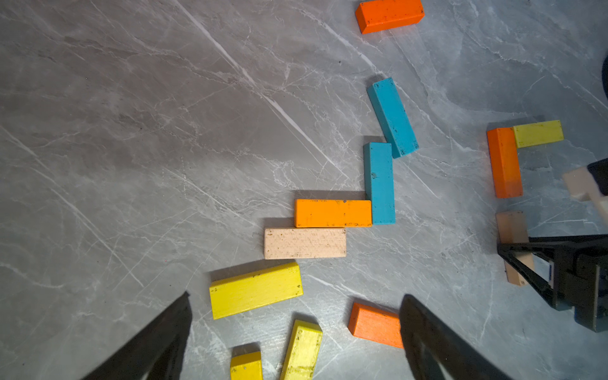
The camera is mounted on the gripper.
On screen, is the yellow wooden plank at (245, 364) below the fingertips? yes
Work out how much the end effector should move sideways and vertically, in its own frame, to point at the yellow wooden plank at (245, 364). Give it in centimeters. 5cm left / 14cm down
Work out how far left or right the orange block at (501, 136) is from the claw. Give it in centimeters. 28cm right
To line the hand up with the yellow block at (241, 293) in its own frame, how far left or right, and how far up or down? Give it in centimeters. 5cm left / 9cm down
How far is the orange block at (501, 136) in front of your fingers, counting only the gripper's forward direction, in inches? 9in
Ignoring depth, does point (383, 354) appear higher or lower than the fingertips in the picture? lower
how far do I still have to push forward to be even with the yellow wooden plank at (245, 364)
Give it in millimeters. 46mm
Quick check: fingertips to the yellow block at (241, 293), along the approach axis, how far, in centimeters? 8cm
